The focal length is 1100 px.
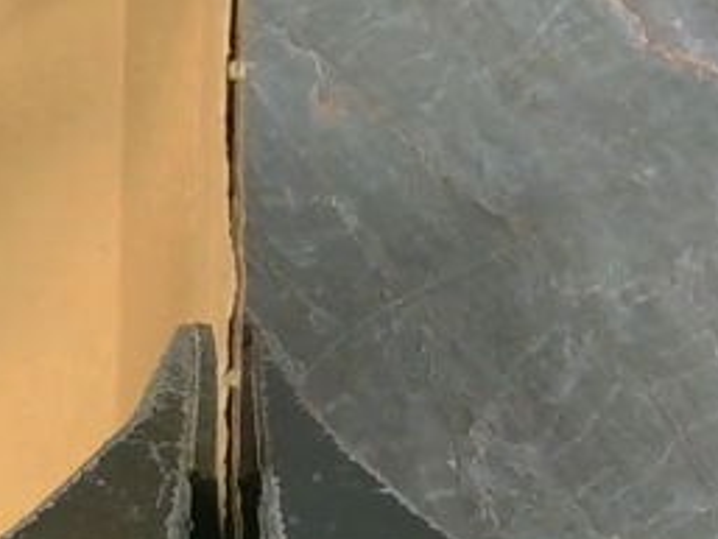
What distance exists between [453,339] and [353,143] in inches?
4.20

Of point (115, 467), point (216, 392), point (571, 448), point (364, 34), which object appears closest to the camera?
point (115, 467)

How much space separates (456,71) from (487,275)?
0.107 m

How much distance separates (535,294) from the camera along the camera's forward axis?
0.476 m

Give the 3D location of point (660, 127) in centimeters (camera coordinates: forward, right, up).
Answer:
(50.6, 13.5, 6.5)

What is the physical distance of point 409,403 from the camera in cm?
46.0

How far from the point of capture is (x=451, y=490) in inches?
17.49

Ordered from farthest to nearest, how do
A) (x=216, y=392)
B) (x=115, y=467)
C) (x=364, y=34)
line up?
(x=364, y=34) > (x=216, y=392) > (x=115, y=467)

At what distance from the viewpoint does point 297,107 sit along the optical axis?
524mm

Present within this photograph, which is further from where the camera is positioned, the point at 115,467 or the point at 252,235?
the point at 252,235

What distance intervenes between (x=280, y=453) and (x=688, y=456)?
0.375 meters

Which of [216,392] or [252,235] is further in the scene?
[252,235]

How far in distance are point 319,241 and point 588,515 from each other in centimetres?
16.1

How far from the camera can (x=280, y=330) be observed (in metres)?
0.476

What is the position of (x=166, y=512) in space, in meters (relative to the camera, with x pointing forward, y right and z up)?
(0.086, -0.015, -0.019)

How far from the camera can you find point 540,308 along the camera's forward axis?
47.4 centimetres

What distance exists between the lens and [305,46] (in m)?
0.539

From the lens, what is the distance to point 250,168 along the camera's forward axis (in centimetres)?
51.1

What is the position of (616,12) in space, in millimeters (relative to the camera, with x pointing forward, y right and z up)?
(534, 122, 124)

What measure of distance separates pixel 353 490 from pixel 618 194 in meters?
0.420

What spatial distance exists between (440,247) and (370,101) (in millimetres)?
83

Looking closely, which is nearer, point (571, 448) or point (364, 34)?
point (571, 448)

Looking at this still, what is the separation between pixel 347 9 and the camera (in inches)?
21.49
